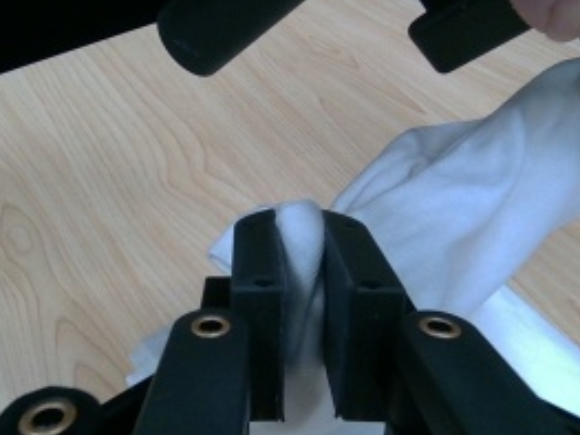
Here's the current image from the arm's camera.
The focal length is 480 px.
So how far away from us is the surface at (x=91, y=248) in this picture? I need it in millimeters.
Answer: About 265 mm
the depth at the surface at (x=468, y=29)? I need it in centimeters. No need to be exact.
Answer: About 12 cm
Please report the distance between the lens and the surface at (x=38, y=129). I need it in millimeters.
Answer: About 333 mm
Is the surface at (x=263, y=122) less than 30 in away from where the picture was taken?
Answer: Yes
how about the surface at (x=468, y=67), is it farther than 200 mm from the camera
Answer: Yes
